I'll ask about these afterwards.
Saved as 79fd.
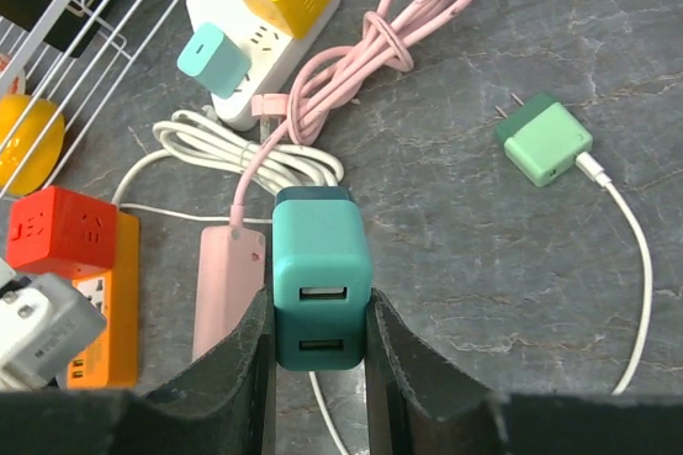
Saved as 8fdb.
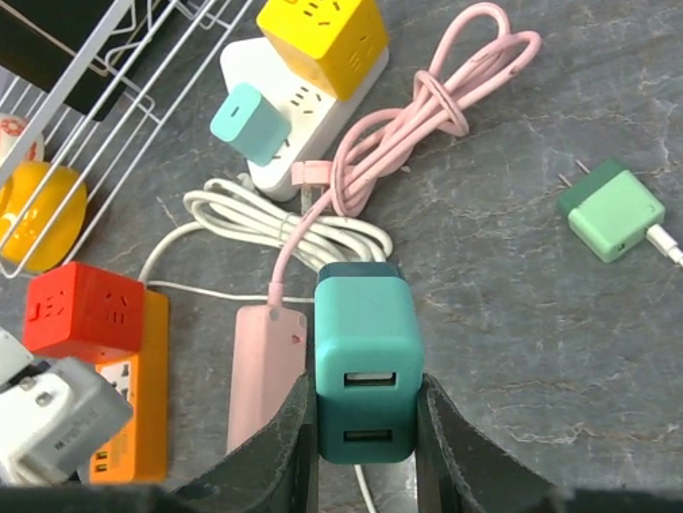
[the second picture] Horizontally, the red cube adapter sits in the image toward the left.
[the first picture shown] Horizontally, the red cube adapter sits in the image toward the left.
